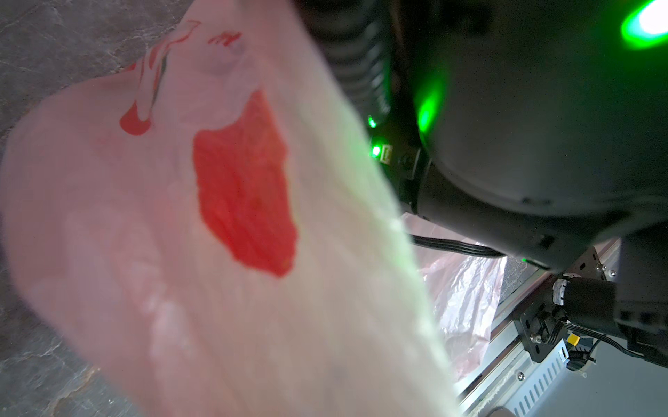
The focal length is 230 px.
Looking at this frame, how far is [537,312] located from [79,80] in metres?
0.556

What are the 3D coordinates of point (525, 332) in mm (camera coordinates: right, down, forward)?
(257, 156, 312)

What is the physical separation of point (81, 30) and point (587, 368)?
2.334 feet

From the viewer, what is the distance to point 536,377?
319 millimetres

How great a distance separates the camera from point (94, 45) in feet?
0.633

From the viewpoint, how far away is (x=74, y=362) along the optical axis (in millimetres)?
172

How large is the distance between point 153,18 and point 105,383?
0.284m

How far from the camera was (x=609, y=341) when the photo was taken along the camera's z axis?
286 millimetres

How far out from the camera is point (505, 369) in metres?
0.304

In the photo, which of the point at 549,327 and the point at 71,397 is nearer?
the point at 71,397

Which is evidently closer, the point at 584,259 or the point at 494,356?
the point at 494,356

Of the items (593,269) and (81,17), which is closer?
(81,17)

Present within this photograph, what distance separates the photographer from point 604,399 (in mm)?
357

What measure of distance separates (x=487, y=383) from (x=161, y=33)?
1.638ft

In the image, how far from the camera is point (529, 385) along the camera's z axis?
31.3 centimetres

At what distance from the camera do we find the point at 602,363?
365 mm

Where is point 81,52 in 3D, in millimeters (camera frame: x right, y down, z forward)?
(-203, -117, 190)

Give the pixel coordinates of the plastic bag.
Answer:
[108, 216]
